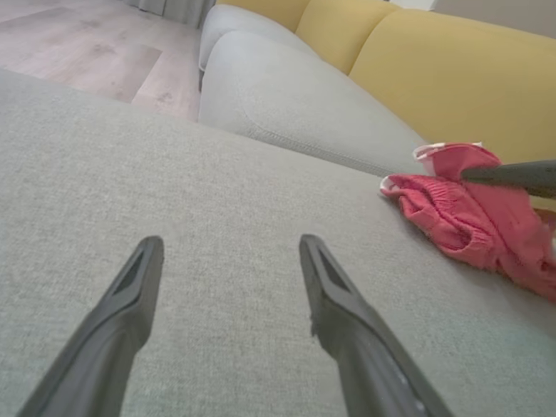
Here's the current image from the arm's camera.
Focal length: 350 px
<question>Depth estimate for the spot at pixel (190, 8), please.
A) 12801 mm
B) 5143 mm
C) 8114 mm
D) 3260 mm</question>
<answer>D)</answer>
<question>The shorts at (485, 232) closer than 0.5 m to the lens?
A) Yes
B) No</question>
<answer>A)</answer>
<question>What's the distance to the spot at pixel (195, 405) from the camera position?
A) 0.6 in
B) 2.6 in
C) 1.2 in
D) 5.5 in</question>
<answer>D)</answer>
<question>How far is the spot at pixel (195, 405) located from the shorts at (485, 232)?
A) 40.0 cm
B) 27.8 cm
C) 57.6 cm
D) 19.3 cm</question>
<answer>B)</answer>
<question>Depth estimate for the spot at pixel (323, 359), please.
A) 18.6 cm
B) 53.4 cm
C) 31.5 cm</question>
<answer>A)</answer>
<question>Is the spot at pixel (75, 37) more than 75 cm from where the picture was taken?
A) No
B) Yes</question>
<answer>B)</answer>
